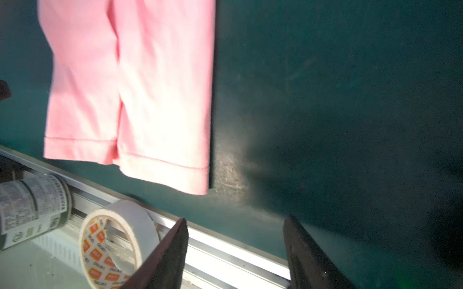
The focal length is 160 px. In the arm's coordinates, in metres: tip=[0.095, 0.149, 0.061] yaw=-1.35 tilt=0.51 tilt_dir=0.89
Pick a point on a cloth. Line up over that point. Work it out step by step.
Cloth: pixel (129, 103)
Spot straight below the gripper: (248, 194)
Error right in the picture ≈ -0.116 m
Error up in the picture ≈ 0.075 m
Picture right, in the arm's axes = (cos(yaw), sin(yaw)) = (cos(-1.35), sin(-1.35)) = (0.219, -0.976)
Picture up, in the arm's axes = (-sin(yaw), cos(yaw)) = (0.976, 0.219)
Move = error right × picture right + error up × picture up = -0.116 × (0.219, -0.976) + 0.075 × (0.976, 0.219) = (0.048, 0.130) m
Target = tip + move = (0.095, 0.149) + (0.048, 0.130) = (0.143, 0.279) m
Length of the move = √(0.048² + 0.130²) = 0.139 m
Lined up to begin with (within 0.02 m)? 0.139 ≥ 0.02, so no
